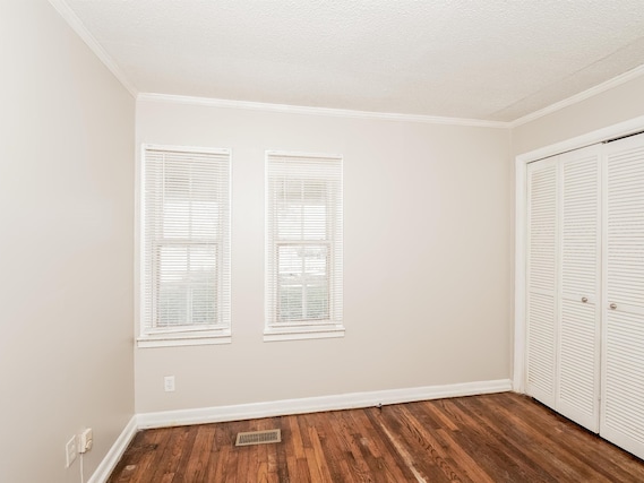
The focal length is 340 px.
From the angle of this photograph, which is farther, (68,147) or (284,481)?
(284,481)

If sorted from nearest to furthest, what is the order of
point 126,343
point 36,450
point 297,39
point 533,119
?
point 36,450, point 297,39, point 126,343, point 533,119

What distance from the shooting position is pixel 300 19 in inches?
70.6

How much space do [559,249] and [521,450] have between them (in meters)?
1.63

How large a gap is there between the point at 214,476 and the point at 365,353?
150 cm

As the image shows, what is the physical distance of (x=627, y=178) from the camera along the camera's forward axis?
238cm

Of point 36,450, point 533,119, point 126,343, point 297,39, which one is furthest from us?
point 533,119

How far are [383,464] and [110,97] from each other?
3.04m

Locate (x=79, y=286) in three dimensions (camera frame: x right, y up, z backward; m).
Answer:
(-1.34, -0.25, -1.91)

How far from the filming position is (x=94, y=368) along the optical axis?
2.06 m

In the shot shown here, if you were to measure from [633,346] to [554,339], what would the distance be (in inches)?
25.5

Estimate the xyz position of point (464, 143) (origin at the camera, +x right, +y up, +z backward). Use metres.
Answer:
(1.40, 0.96, -3.31)

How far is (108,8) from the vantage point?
5.72ft

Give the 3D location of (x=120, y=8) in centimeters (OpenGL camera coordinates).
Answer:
(-102, 118, -174)

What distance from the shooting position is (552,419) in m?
2.83

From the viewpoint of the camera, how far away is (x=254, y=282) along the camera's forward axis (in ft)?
9.55

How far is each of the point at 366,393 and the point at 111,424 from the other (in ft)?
6.48

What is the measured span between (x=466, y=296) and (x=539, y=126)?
5.59 feet

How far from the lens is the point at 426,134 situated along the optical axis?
3.24 m

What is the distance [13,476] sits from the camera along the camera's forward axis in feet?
4.53

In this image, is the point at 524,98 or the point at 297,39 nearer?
the point at 297,39

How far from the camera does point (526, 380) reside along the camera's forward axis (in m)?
3.25

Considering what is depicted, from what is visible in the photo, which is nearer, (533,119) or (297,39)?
(297,39)
